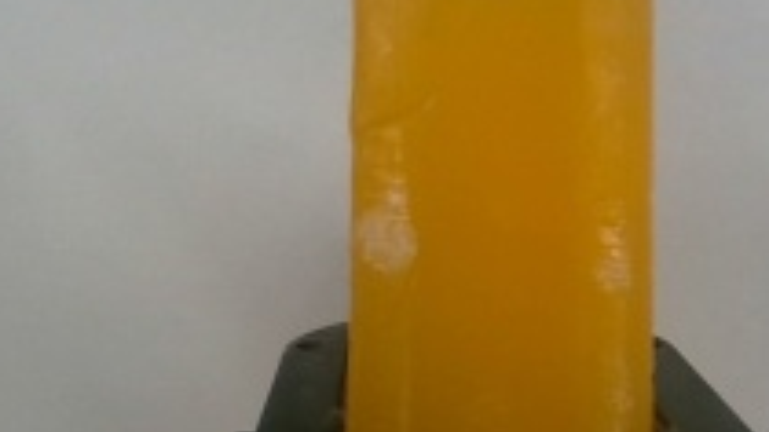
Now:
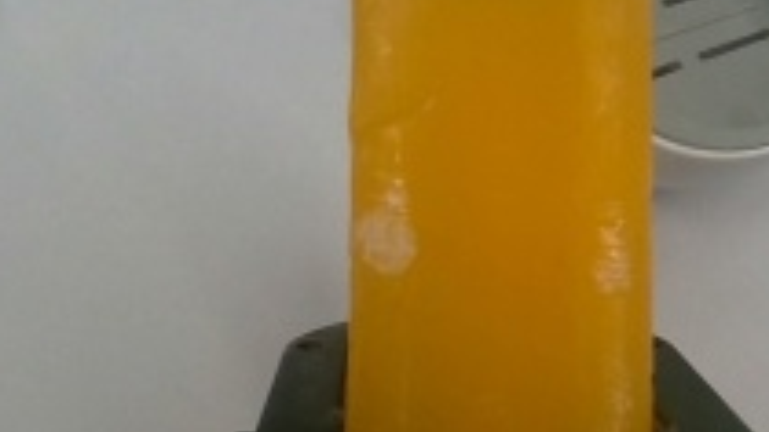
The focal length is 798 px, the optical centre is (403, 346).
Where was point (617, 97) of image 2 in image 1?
moved
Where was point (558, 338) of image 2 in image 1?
moved
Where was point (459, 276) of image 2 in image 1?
moved
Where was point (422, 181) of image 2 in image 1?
moved
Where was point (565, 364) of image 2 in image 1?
moved
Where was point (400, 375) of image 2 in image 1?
moved
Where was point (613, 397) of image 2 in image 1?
moved
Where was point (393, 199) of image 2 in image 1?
moved
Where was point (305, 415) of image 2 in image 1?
on the gripper
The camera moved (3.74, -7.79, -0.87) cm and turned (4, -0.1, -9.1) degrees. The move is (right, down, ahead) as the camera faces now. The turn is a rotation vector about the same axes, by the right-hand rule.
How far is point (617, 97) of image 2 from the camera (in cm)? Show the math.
Same point in image 1: it moved, so can't triangulate
Depth by eye ≈ 7.7 cm
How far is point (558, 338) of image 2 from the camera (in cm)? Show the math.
Same point in image 1: it moved, so can't triangulate
Depth by eye ≈ 7.7 cm
